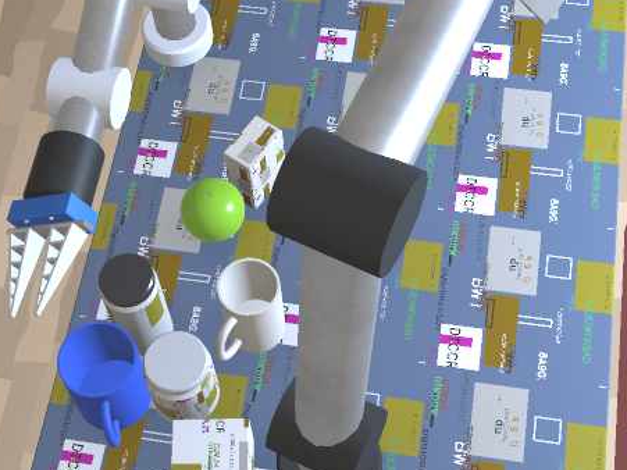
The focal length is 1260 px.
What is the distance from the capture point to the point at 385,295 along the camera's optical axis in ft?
4.781

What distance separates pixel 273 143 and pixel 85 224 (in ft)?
0.890

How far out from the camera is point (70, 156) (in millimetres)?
1305

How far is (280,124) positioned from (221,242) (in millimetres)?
177

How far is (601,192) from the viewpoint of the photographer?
1.510m

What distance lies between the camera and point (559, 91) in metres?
1.578

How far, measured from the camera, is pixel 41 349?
87.88 inches

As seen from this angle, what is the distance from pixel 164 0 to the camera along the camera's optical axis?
1507 mm

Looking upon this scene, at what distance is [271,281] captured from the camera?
1390 mm

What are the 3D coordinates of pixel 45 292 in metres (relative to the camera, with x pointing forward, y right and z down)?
(1.254, -0.268, 0.058)

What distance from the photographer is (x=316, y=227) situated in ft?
2.984

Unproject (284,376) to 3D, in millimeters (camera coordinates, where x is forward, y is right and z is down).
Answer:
(1416, -33, 157)
